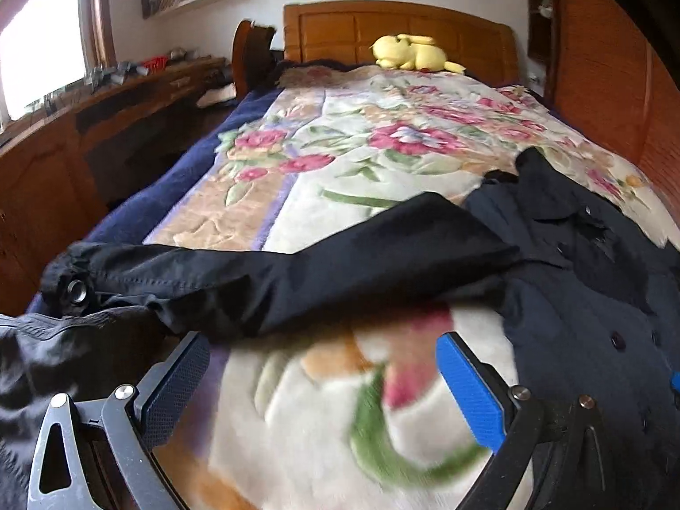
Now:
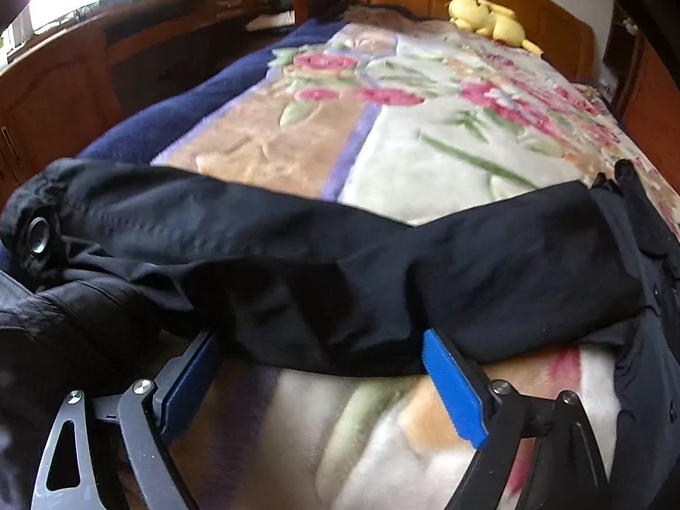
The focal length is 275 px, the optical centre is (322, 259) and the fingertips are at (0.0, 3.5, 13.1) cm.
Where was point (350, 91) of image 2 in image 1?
[276, 166]
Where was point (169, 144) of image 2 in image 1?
[153, 228]
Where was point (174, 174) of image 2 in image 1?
[161, 248]
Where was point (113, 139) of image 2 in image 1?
[110, 226]
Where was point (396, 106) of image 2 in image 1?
[309, 170]
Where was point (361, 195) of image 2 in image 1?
[274, 244]
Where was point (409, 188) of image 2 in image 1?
[306, 233]
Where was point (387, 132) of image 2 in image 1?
[298, 195]
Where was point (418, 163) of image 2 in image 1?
[316, 213]
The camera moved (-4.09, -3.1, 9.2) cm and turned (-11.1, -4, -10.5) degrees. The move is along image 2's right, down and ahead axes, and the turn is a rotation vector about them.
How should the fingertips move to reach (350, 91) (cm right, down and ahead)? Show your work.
Match in image 1: (276, 166)
Lens distortion: too large to triangulate
Estimated depth ≈ 26.9 cm
Right of the camera ≈ 3.2 cm
Down from the camera ≈ -19.0 cm
Offset = (right, down, depth) - fingertips = (3.2, -19.0, 26.9) - (0.0, 3.5, 13.1) = (3.2, -22.5, 13.8) cm
Between the fingers? no
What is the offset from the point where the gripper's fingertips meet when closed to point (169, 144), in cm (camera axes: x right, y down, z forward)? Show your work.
Match in image 1: (153, 228)
Lens distortion: too large to triangulate
Estimated depth ≈ 19.4 cm
Right of the camera ≈ -13.1 cm
Down from the camera ≈ -9.8 cm
Offset = (right, down, depth) - fingertips = (-13.1, -9.8, 19.4) - (0.0, 3.5, 13.1) = (-13.1, -13.3, 6.3) cm
Between the fingers? no
